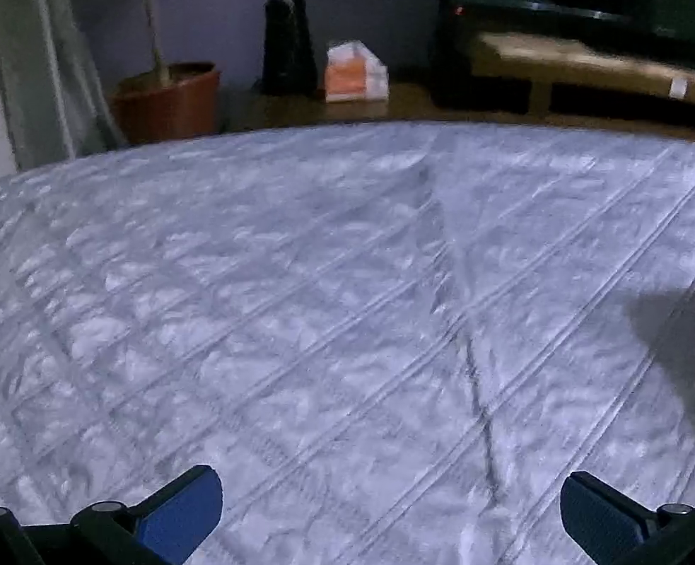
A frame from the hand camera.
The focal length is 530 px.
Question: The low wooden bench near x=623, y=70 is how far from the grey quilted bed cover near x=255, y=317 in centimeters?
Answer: 96.1 cm

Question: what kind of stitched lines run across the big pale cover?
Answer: diagonal crisscrossing double lines

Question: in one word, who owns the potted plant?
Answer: unknown

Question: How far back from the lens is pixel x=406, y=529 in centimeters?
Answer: 20.5 cm

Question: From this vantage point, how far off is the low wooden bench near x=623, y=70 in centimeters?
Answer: 91.0 cm

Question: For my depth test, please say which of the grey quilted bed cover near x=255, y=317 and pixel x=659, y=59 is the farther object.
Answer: pixel x=659, y=59

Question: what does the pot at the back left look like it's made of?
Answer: terracotta or brown plastic

